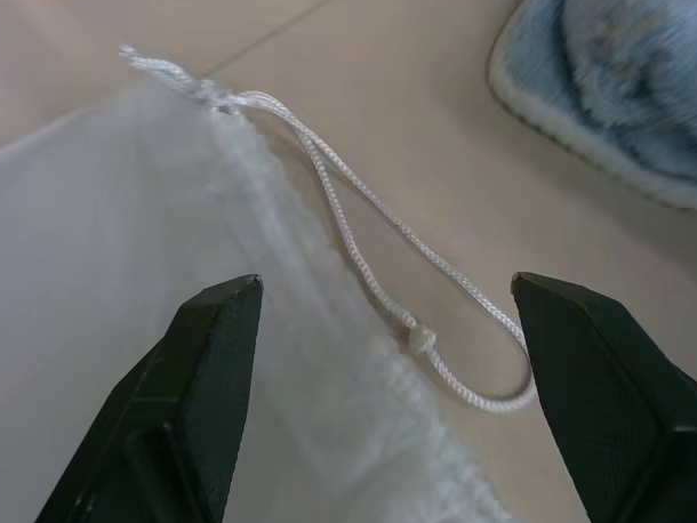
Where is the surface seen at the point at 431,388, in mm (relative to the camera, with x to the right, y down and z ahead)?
(25, 38, 133)

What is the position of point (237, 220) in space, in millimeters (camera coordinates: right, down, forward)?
(-37, -13, 149)

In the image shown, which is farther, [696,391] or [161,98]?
[161,98]

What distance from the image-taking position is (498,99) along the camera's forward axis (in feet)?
0.565

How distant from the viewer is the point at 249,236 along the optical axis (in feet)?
0.483

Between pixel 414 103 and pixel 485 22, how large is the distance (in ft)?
0.172

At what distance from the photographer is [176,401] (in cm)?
5.9

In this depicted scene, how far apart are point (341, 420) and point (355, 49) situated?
13.7 cm

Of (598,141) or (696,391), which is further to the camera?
(598,141)

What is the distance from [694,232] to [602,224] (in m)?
0.033

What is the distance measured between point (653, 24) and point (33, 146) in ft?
0.666

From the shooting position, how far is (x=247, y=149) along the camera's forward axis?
0.158m

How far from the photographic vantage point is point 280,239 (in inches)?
5.82

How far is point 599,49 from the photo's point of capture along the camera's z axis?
0.497ft

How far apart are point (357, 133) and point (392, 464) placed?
0.111 meters

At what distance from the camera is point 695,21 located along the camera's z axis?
12.7 centimetres

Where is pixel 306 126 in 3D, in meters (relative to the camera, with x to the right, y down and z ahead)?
(-0.015, -0.049, 0.163)

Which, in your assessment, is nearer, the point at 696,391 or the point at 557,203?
the point at 696,391

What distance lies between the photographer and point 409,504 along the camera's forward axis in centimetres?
12.2

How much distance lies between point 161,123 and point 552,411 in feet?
0.492

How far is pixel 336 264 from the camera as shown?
0.146 metres
